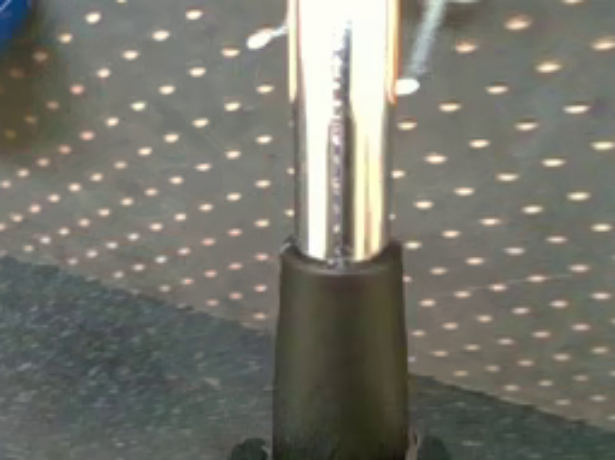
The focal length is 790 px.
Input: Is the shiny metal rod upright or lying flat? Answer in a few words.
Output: Upright
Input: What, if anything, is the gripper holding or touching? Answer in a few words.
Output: Can't tell; no clear grip visible
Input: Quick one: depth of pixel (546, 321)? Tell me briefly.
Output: Pixel (546, 321) lies at roughly 13.0 in from the camera.
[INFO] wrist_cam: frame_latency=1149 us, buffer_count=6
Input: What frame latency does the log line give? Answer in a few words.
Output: 1149 us
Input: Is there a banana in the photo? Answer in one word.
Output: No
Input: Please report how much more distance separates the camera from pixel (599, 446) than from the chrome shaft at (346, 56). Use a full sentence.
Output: How much farther pixel (599, 446) is than the chrome shaft at (346, 56) from the camera: 11.9 in.
